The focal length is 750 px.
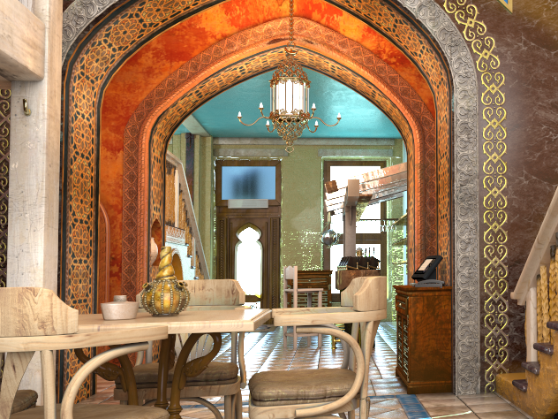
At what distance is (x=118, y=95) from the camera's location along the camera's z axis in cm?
1079

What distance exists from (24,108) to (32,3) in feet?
2.11

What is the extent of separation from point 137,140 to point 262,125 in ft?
21.5

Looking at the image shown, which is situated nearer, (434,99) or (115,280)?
(434,99)

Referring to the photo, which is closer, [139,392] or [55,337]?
[55,337]

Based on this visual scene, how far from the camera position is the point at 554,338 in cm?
510

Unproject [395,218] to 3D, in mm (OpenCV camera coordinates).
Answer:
(2552, 199, 16427)

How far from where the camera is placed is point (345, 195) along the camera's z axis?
12886mm

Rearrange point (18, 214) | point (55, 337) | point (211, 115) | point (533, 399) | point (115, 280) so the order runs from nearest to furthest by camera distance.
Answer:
point (55, 337) → point (18, 214) → point (533, 399) → point (115, 280) → point (211, 115)

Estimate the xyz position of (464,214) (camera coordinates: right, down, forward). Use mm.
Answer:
(1770, 42, 7067)

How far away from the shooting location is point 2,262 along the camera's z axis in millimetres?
7415

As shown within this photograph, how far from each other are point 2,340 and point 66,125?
509 cm

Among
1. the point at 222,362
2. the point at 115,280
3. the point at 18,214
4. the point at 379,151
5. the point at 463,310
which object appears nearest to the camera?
the point at 222,362

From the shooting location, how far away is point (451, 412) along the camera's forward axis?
611 cm

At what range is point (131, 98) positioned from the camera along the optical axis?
10766mm

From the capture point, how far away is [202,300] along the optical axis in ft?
16.5

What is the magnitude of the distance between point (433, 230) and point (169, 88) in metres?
4.06

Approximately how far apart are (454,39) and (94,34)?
11.1ft

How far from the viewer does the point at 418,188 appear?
407 inches

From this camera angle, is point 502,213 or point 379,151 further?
point 379,151

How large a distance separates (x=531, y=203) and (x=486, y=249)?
0.65 meters

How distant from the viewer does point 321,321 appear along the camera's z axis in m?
3.53

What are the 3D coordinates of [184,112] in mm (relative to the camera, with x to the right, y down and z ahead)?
(-1324, -1397, 11599)
